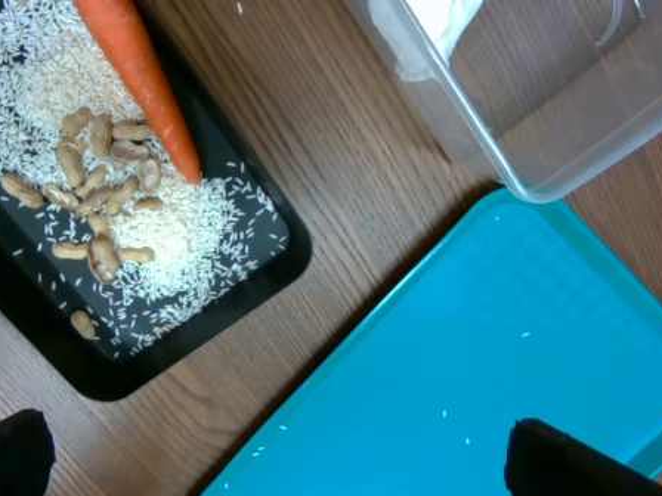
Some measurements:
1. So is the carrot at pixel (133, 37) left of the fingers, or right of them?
left
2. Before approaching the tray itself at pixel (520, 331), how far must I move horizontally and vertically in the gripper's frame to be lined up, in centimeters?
right 19.2, down 14.2
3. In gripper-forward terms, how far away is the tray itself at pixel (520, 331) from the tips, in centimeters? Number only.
24.9
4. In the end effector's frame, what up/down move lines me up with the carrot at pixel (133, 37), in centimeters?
up 7.0
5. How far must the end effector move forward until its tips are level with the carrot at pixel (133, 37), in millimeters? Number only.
235
